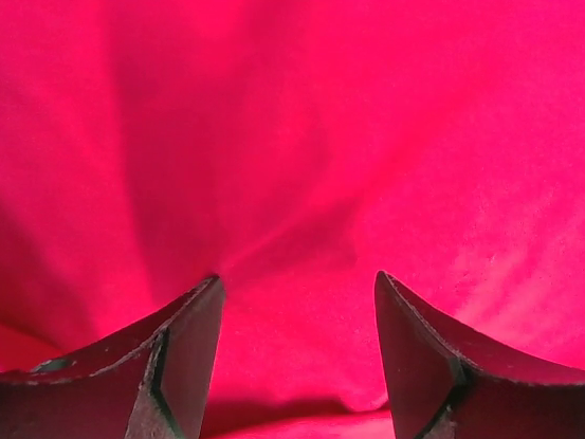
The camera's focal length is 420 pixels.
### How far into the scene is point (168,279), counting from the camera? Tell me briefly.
That's 14.7 centimetres.

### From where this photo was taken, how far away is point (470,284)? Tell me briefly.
Estimated at 17.2 centimetres.

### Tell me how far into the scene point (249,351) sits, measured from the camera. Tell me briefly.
Maybe 16.6 centimetres.

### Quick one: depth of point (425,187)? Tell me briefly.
14.9 centimetres or so.

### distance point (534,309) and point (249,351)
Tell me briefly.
Somewhere around 13.1 centimetres.

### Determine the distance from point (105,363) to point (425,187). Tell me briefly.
About 11.7 centimetres, straight-line.

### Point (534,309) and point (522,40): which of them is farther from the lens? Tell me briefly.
I think point (534,309).

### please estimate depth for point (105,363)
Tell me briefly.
7.4 centimetres from the camera.

